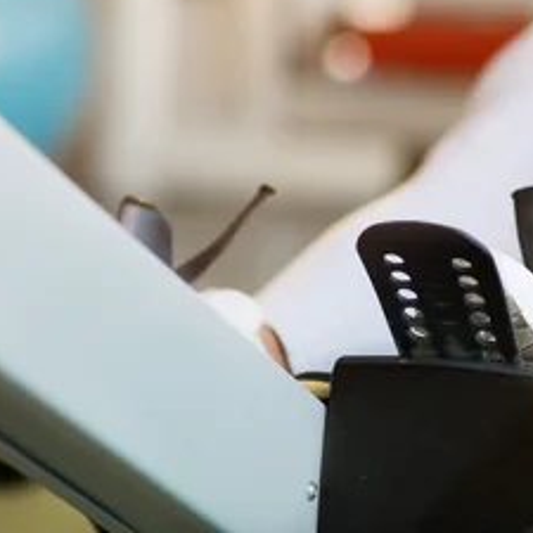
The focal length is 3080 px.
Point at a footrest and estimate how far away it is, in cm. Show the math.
Position in the image: (439, 292)
Edges: (370, 228), (515, 363)
Size in the image = √((515 - 370)² + (363 - 228)²) = 198 px
True size ≈ 11.8 cm
Distance from the camera = focal length × true size / size in the image = 3080 × 11.8 / 198 = 183.6 cm
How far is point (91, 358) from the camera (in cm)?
180.2
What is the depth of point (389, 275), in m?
1.835
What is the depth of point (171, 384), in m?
1.847
